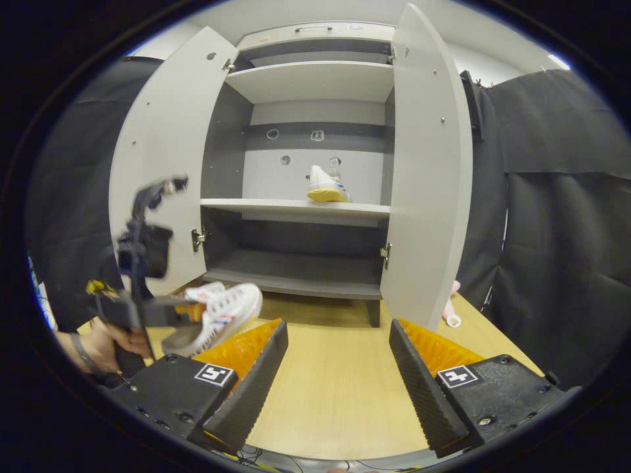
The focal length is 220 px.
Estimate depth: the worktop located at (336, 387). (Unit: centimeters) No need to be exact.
29 cm, roughly.
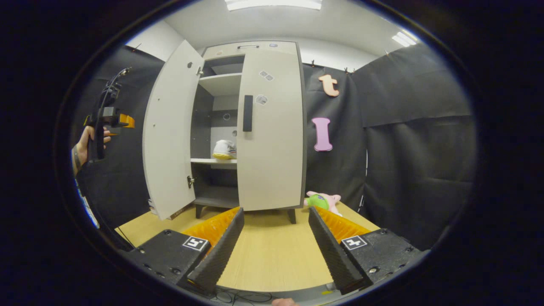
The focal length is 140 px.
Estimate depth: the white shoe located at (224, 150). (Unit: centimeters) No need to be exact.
49 cm, roughly.
